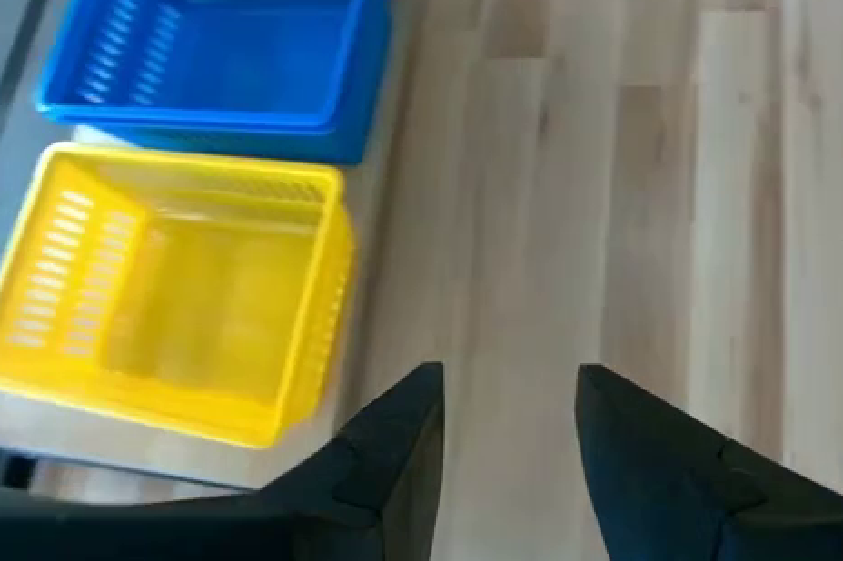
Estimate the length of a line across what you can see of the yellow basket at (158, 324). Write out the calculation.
Real size ≈ 11.6 cm
Edges: (135, 419), (195, 155)
Size in the image = √((195 - 135)² + (419 - 155)²) = 271 px
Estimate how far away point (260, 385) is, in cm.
29.2
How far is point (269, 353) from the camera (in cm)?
29.7
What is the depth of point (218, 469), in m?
0.282
